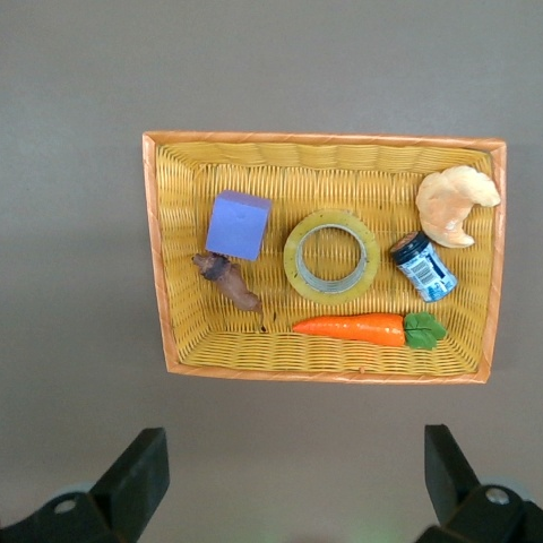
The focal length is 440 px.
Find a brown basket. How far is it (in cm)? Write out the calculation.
Position in the image: (370, 175)
Edge pixels: (153, 253), (501, 262)
Size in pixels = √((501 - 153)² + (262 - 253)²) = 348 px
Actual size ≈ 39.5 cm
Distance from the camera = focal length × actual size / size in pixels = 440 × 39.5 / 348 = 49.9 cm
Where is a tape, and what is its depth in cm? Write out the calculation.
Position in the image: (321, 291)
Edge pixels: (284, 257), (380, 257)
Size in pixels = 380 - 284 = 96 px
Actual size ≈ 11.2 cm
Distance from the camera = focal length × actual size / size in pixels = 440 × 11.2 / 96 = 51.3 cm
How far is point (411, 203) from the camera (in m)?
0.537
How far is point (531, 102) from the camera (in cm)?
51.3
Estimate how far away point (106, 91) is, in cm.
52.2
